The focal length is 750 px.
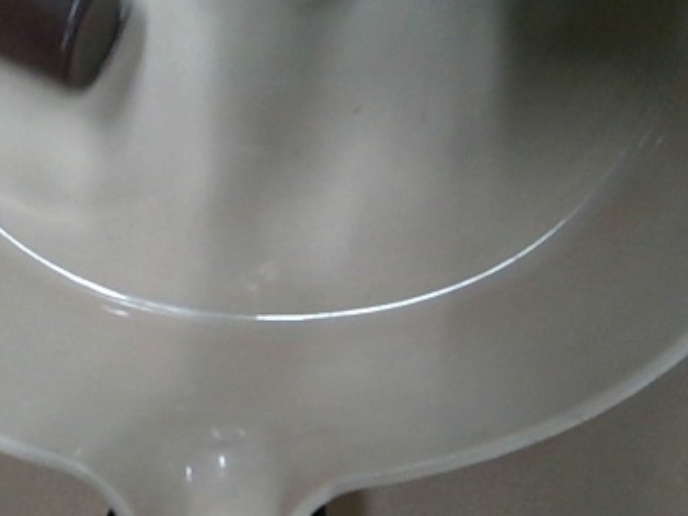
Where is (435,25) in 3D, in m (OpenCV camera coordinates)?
(0.020, -0.052, 0.174)

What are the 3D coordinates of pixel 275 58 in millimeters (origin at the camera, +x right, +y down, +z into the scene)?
(-16, -46, 174)

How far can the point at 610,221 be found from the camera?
0.174 metres

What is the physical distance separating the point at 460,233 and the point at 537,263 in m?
0.019

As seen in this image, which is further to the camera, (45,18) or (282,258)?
(282,258)

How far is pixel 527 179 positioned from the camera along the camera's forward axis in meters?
0.180

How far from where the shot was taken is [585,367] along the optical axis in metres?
0.144

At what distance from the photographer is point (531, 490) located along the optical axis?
201 millimetres

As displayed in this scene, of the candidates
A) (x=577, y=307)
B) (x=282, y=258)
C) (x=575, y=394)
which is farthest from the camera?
(x=282, y=258)

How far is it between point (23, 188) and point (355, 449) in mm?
105

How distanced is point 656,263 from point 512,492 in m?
0.078

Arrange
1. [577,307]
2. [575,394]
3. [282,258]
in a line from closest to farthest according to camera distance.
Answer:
[575,394] → [577,307] → [282,258]

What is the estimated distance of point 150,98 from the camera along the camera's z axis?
0.577ft

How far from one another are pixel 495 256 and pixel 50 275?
0.109 metres

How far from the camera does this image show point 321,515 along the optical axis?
14.8 centimetres

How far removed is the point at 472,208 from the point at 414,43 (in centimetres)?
4.0

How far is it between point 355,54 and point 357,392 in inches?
3.03

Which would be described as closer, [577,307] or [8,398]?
[8,398]

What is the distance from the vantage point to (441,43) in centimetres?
17.4

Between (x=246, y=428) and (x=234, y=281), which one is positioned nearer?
(x=246, y=428)

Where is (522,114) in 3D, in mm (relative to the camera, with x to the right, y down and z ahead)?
(40, -33, 177)

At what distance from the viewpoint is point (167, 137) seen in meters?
0.178

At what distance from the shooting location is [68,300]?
0.578 ft
